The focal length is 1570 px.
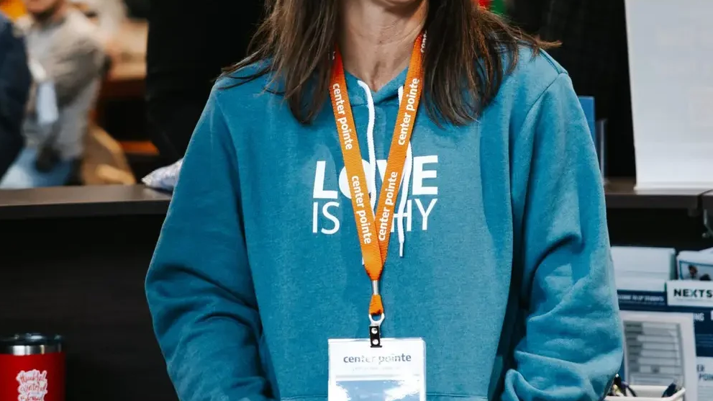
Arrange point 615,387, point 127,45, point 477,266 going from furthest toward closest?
1. point 127,45
2. point 615,387
3. point 477,266

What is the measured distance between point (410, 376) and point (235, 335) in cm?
27

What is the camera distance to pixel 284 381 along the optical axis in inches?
85.6

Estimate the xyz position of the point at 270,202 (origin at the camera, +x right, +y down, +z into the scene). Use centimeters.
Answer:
(-12, 0, 221)

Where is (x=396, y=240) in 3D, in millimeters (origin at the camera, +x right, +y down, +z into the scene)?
(56, 54, 2166)

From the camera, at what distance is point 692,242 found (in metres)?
3.23

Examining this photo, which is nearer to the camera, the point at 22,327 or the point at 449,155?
the point at 449,155

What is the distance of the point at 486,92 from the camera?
223 centimetres

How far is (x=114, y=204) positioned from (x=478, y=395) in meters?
1.17

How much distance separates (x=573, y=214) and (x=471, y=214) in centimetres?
15

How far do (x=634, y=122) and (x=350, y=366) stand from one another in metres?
1.24

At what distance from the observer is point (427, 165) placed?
2.19 m

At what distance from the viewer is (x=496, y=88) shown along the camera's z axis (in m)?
2.23

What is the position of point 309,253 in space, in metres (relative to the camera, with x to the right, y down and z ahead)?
(-0.06, 0.07, 2.18)

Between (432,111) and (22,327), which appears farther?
(22,327)

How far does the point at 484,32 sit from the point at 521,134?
21 cm

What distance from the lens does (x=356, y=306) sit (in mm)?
2160

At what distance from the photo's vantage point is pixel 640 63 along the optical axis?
3.08m

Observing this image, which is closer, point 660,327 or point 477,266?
point 477,266

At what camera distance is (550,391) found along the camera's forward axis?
213cm

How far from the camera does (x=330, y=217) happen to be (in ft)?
7.15

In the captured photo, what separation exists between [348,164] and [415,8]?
279 millimetres

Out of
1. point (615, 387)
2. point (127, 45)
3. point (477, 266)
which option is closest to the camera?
point (477, 266)
